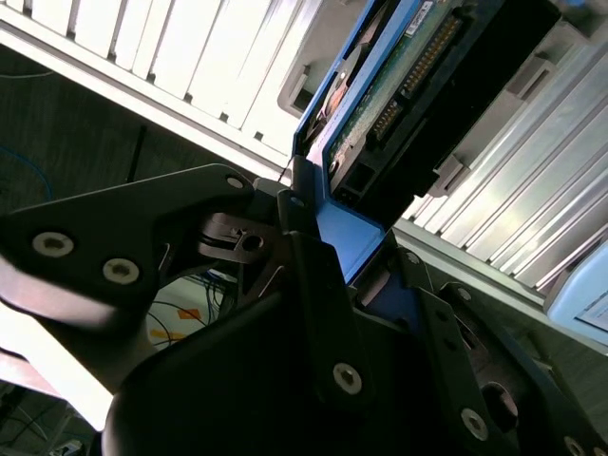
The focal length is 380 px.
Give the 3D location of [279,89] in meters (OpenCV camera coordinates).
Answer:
(-0.023, -0.133, 0.368)

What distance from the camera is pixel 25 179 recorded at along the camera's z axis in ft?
4.468

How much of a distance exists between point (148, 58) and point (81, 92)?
40.53 inches

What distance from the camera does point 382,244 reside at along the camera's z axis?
0.133 m

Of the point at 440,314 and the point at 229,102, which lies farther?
the point at 229,102

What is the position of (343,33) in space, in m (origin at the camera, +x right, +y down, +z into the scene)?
(0.036, -0.171, 0.332)

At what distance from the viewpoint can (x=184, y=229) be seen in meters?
0.094

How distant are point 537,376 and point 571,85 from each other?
36.7cm

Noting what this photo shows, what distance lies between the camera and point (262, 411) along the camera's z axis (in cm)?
6.1

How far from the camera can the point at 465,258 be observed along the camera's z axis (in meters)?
0.462

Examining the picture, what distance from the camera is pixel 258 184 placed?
123mm

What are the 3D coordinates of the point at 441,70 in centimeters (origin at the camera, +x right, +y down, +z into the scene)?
(3.9, -4.4, 10.5)

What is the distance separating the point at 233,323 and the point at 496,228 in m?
0.436

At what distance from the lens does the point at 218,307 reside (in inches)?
54.91

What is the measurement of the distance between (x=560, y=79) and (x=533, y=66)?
0.156 ft

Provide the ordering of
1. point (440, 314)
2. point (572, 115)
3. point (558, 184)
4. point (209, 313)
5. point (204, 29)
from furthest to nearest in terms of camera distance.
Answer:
point (209, 313), point (558, 184), point (572, 115), point (204, 29), point (440, 314)

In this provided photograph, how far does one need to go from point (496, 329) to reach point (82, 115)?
4.652 ft

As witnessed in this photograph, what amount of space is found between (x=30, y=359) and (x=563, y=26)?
388mm

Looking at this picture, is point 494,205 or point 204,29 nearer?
point 204,29

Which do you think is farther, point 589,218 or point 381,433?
point 589,218

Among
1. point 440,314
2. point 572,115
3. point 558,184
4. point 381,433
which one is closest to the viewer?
point 381,433

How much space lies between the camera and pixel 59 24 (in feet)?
1.142

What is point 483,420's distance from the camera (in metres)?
0.072
